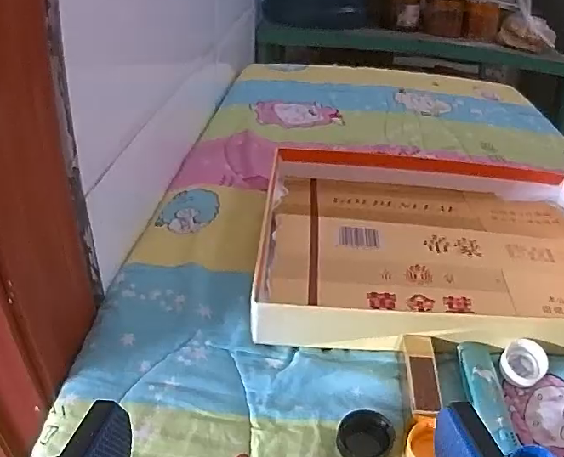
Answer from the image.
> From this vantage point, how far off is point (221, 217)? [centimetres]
44.6 centimetres
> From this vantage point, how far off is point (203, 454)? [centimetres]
25.2 centimetres
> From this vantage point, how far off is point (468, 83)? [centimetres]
88.7 centimetres
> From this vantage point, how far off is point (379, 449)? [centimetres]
25.4 centimetres
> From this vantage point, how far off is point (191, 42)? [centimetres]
56.4 centimetres
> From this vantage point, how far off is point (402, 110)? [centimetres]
72.1 centimetres
